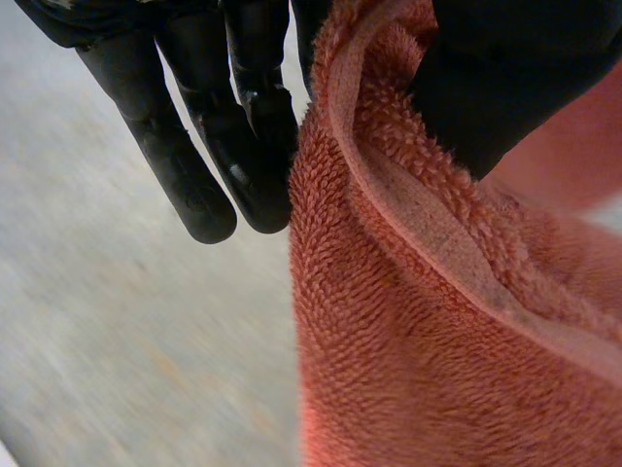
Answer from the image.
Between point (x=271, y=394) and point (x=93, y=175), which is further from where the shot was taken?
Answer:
point (x=93, y=175)
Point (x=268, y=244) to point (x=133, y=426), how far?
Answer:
32.5 centimetres
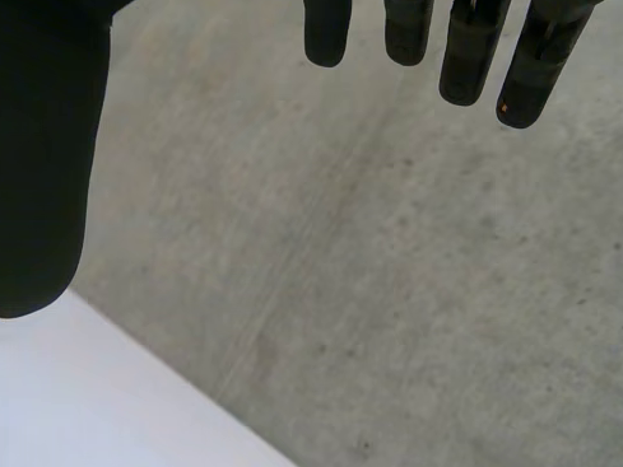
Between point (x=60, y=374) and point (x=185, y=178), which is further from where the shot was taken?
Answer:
point (x=185, y=178)
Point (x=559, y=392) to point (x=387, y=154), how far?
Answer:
35.8 centimetres
